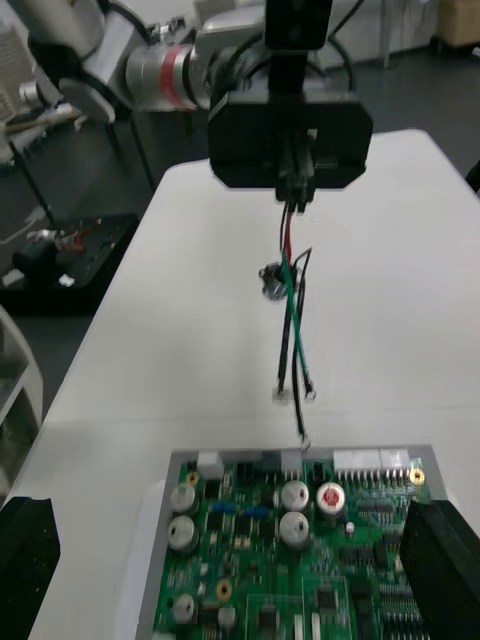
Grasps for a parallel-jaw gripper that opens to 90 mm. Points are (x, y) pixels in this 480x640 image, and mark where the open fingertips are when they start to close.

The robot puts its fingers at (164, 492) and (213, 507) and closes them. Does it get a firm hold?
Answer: Yes

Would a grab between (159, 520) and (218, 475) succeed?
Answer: No

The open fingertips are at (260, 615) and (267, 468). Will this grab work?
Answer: No

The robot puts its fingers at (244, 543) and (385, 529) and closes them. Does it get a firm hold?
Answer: Yes

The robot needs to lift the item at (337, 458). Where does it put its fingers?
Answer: [[318, 436], [327, 563]]

